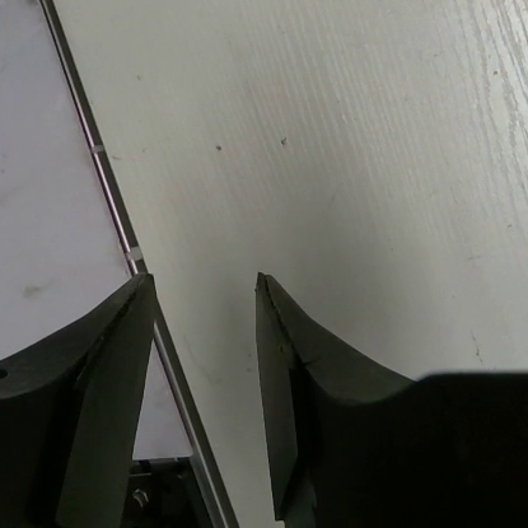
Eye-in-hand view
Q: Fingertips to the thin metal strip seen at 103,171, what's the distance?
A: 16.2 cm
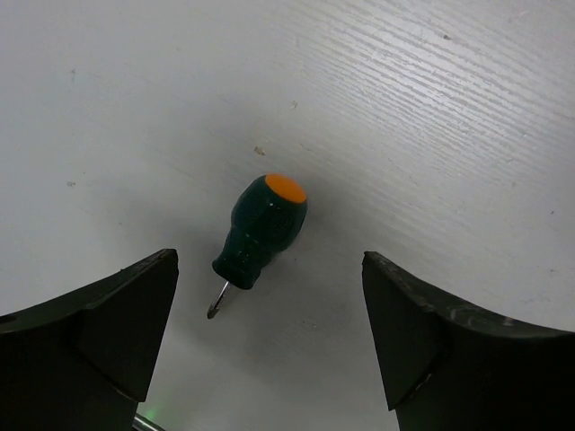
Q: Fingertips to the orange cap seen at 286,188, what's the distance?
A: 3.6 cm
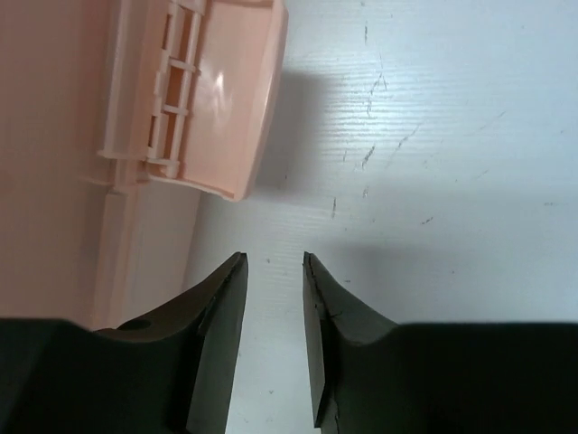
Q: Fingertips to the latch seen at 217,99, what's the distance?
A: 8.0 cm
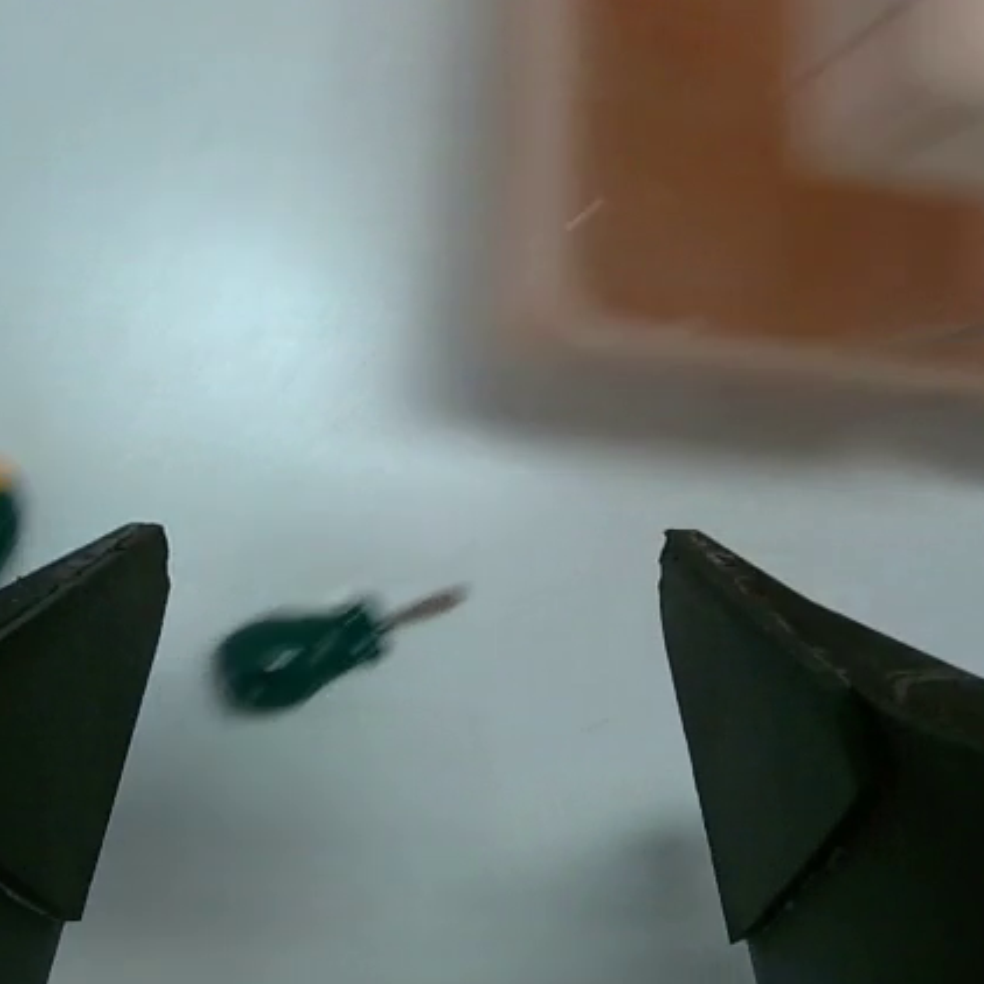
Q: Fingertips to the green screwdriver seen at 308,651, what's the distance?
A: 20.8 cm
